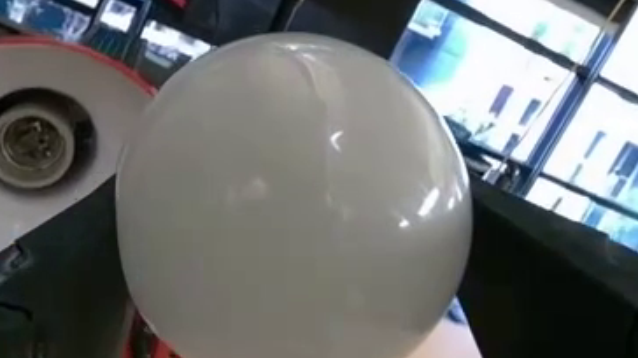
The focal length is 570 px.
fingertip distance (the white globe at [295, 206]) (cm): 3.2
